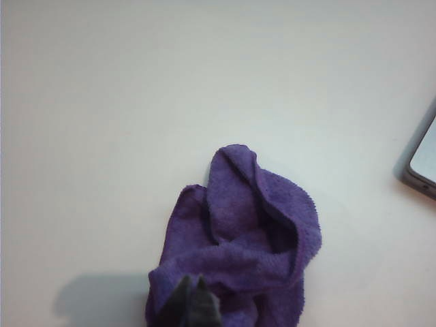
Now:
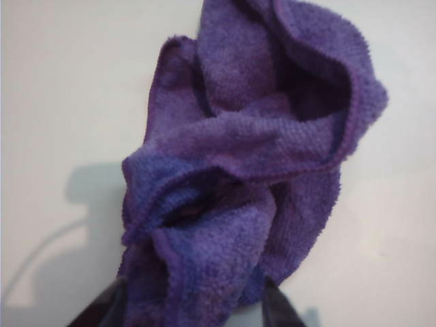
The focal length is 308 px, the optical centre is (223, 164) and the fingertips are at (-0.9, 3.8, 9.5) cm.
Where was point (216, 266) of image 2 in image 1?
out of view
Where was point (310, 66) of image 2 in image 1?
[277, 217]
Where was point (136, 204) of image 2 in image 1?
[161, 307]
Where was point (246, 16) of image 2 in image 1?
[239, 178]
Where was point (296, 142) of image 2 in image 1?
[268, 267]
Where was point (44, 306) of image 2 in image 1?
out of view
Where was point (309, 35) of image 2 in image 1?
[277, 195]
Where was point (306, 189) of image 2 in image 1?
[279, 300]
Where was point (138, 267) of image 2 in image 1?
out of view
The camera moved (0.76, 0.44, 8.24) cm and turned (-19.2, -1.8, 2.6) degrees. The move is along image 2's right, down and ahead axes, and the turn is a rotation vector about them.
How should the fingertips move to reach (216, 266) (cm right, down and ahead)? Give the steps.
Same point in image 1: out of view, so can't triangulate
Estimated depth ≈ 10.7 cm
Right of the camera = (x - centre x) * depth / focal length = (216 - 223) * 10.7 / 308 = -0.2 cm
Down from the camera = (y - centre y) * depth / focal length = (266 - 164) * 10.7 / 308 = 3.5 cm
Offset = (right, down, depth) - fingertips = (-0.2, 3.5, 10.7) - (-0.9, 3.8, 9.5) = (0.7, -0.3, 1.2) cm
Between the fingers? maybe
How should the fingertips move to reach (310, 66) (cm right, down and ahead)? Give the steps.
Same point in image 1: (277, 217)
Lens distortion: small
Corrected for the turn = (277, 217) rotated by (19.2, 1.8, -2.6) degrees = (287, 110)
Shift in y = 110 - 66 = 44 px
Pixels from centre = 110 - 164 = -54 px
Depth = (focal length * move down - pixels from centre * move ahead) / shift = (308 * 0.44 - (-54) * 8.24) / 44 = (135.52 - (-444.96)) / 44 = 580.48 / 44 = 13.2 cm
Right of the camera = (x - centre x) * depth / focal length = (310 - 223) * 13.2 / 308 = 3.7 cm
Down from the camera = (y - centre y) * depth / focal length = (66 - 164) * 13.2 / 308 = -4.2 cm
Offset = (right, down, depth) - fingertips = (3.7, -4.2, 13.2) - (-0.9, 3.8, 9.5) = (4.6, -8.0, 3.7) cm
Between the fingers? no
